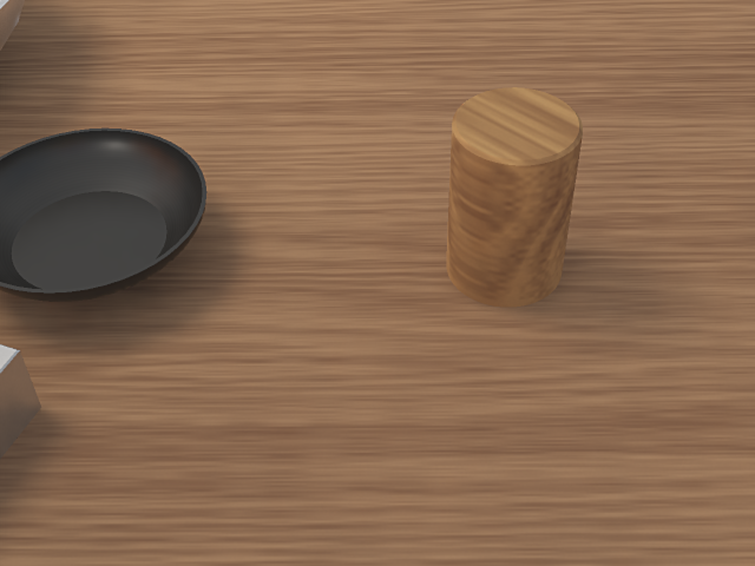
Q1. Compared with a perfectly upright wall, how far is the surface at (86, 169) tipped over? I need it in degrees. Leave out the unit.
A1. 50

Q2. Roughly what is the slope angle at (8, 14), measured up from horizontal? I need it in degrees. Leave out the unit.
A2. 71

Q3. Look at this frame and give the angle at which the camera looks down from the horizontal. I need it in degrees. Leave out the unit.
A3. 44

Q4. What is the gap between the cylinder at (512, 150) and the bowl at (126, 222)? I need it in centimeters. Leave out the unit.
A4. 7.8

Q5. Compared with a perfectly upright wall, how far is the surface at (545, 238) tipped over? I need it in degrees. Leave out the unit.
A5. 0

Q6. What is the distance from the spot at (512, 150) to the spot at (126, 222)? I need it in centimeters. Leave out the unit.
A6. 13.9

